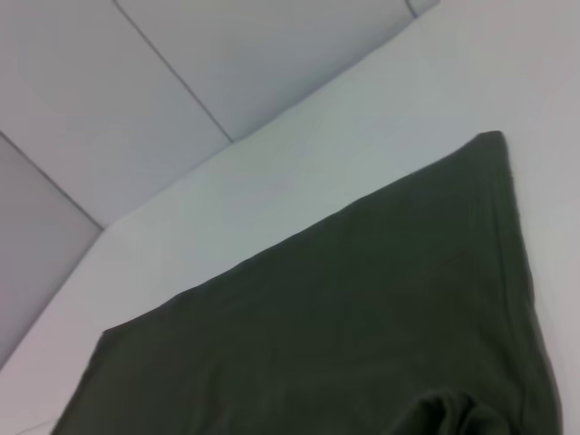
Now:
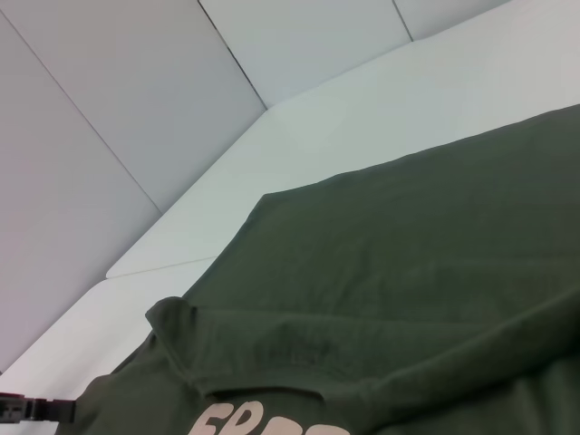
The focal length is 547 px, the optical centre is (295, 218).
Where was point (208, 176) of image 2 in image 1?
[44, 318]
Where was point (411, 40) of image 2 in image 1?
[232, 142]
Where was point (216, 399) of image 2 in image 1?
out of view
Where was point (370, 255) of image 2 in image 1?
[218, 386]
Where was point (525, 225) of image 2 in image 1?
[359, 322]
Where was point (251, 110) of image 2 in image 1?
[86, 235]
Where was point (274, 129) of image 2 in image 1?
[111, 251]
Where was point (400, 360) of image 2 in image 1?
out of view
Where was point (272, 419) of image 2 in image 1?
out of view
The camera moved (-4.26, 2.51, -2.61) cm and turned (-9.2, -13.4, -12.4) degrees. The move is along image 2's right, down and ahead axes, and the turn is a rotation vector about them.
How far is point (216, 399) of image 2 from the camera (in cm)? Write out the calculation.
In image 1: out of view, so can't triangulate
Depth by eye ≈ 44.6 cm
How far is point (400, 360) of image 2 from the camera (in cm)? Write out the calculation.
In image 1: out of view, so can't triangulate
Depth by eye ≈ 35.7 cm
